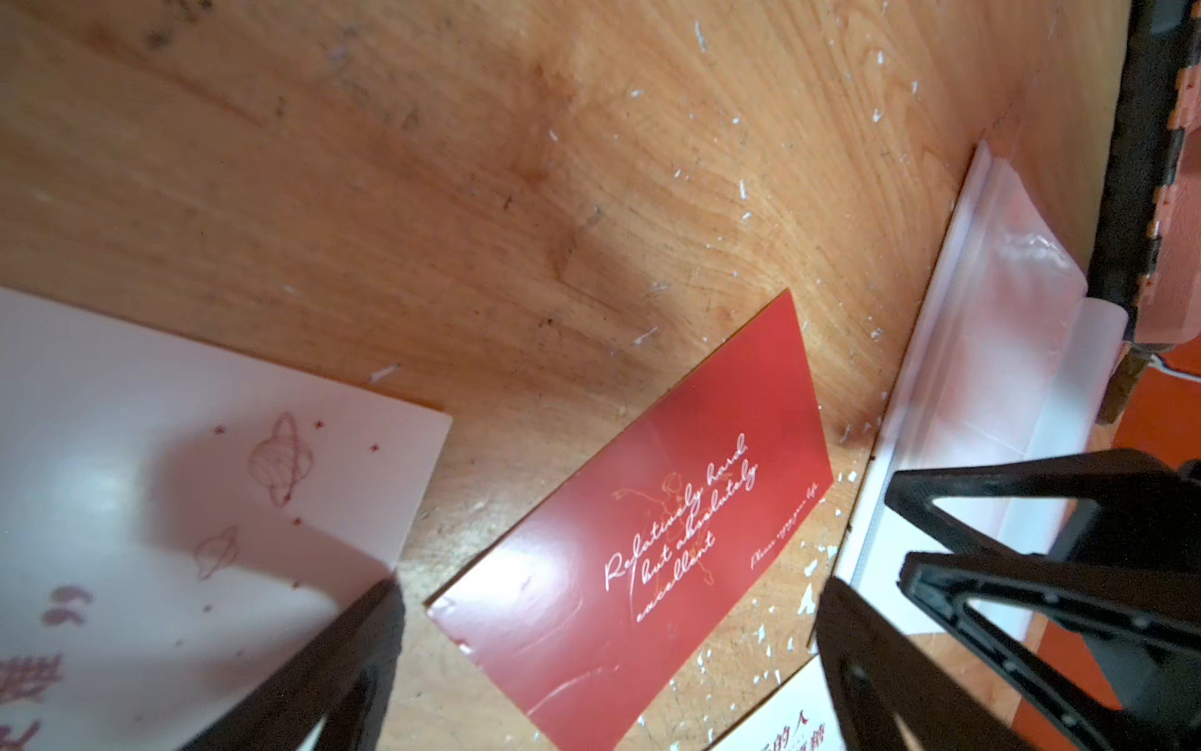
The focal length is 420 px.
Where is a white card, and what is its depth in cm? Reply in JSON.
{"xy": [214, 483], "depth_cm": 7.4}
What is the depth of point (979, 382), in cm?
22.9
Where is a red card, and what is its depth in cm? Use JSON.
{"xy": [602, 590], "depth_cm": 12.6}
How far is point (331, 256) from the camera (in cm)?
7.7
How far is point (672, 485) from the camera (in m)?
0.134
